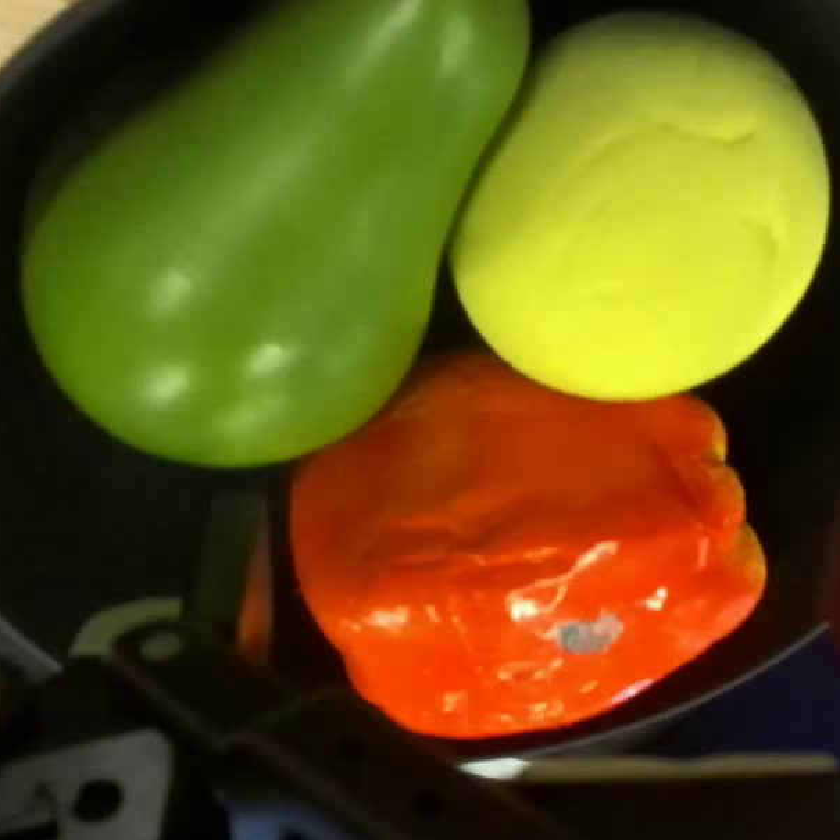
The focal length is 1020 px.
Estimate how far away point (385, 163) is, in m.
0.136
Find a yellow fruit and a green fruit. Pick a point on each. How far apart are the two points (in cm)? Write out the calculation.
Yellow fruit: pixel (640, 238), depth ≈ 14.3 cm
Green fruit: pixel (239, 233), depth ≈ 13.8 cm
Offset across the image ≈ 5.6 cm
Depth offset = 14.3 − 13.8 = 0.5 cm
Total distance = √(offset across the image² + depth offset²) = √(5.6² + 0.5²) = 5.6 cm
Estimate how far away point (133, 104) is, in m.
0.144
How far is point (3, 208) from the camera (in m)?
0.154
